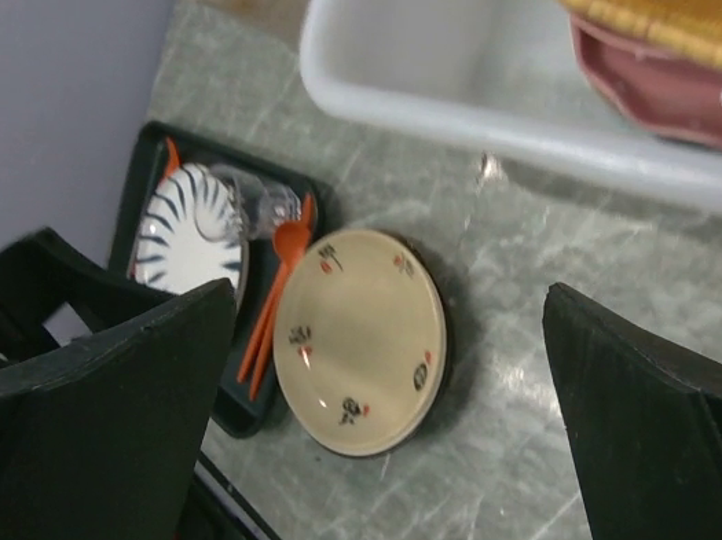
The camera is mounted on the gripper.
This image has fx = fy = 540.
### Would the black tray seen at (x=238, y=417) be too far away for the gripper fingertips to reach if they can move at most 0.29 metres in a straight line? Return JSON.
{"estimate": true}

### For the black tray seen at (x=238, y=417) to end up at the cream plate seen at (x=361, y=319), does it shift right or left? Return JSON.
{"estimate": "right"}

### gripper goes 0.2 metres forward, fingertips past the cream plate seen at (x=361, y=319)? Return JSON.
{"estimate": true}

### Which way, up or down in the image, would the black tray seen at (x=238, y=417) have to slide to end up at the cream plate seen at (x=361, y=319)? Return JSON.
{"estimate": "up"}

